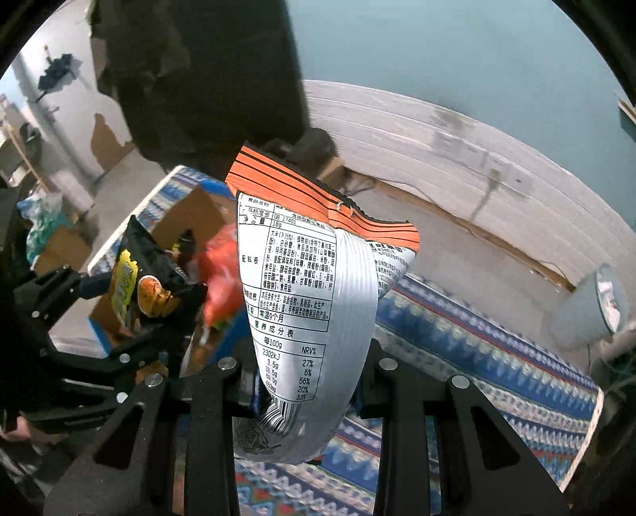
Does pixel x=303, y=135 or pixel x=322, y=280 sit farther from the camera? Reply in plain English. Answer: Pixel x=303, y=135 is the farther one.
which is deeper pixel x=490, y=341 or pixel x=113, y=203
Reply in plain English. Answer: Pixel x=113, y=203 is more distant.
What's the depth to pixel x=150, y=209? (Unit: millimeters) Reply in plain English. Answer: It's about 526 millimetres away.
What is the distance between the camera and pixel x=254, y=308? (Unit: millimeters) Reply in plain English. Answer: Looks like 70 millimetres.
